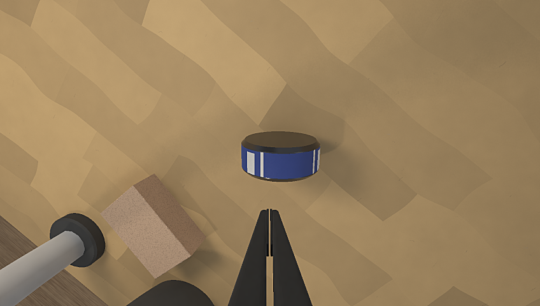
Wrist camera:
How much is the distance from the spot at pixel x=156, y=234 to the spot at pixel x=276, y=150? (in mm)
roughly 218 mm

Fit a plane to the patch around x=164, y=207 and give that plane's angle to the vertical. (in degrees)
roughly 0 degrees

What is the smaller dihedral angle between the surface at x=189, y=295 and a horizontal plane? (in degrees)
roughly 75 degrees

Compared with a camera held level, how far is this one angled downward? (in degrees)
roughly 70 degrees

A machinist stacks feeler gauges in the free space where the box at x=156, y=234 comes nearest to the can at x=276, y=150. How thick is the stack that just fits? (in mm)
roughly 140 mm

